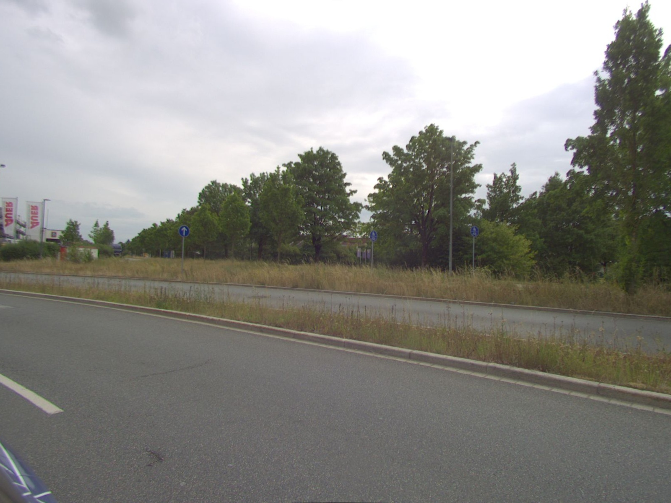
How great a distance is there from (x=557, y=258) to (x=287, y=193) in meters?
27.9

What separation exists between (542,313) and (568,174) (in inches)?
378

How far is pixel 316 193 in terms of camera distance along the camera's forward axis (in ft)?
133

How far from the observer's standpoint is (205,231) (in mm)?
53609

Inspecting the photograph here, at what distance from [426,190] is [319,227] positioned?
1216cm

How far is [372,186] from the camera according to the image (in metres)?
27.7

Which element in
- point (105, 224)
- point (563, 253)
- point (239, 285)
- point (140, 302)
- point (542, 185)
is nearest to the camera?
point (140, 302)

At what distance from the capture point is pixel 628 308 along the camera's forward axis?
1007 cm

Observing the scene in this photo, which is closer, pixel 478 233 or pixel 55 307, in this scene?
pixel 55 307

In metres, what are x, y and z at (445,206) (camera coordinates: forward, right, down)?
(26.31, 6.94, -2.76)

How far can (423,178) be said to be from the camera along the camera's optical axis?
86.9 feet

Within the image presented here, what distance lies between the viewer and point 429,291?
1367cm

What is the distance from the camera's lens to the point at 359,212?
4102 centimetres

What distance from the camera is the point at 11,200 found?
1861 inches

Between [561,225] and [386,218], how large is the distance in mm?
24706

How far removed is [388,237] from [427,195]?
5.19 meters

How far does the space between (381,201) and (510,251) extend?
8.86 meters

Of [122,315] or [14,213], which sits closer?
[122,315]

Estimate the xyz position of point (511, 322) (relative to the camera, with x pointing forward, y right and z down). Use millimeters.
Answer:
(9070, 3836, 1513)

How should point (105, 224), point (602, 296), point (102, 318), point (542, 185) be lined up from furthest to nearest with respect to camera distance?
1. point (105, 224)
2. point (542, 185)
3. point (602, 296)
4. point (102, 318)

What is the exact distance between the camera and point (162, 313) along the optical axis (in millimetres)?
9635

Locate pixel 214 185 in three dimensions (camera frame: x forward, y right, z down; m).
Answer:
(66.44, -19.12, -10.25)

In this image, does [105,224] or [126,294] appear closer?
[126,294]
